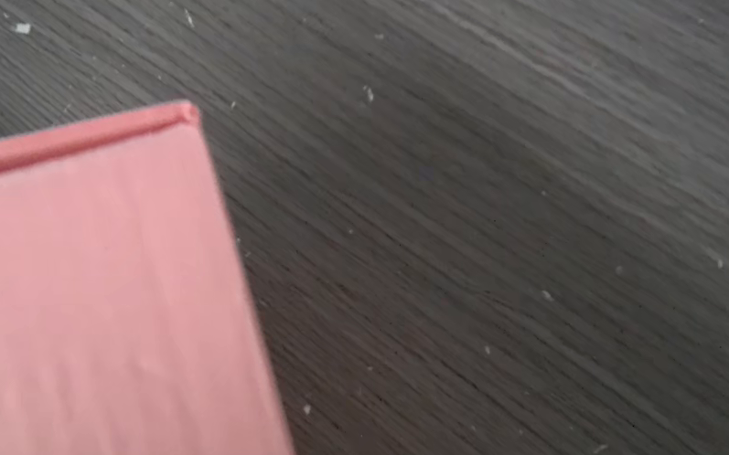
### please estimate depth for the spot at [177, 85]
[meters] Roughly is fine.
Approx. 0.19 meters

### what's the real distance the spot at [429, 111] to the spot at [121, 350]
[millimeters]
Approx. 120 millimeters

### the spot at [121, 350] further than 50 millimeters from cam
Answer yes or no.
Yes

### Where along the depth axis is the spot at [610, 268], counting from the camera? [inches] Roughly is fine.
Approx. 6 inches

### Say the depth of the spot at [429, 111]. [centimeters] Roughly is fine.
Approx. 17 centimeters

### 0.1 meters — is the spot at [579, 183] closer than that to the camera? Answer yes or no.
No

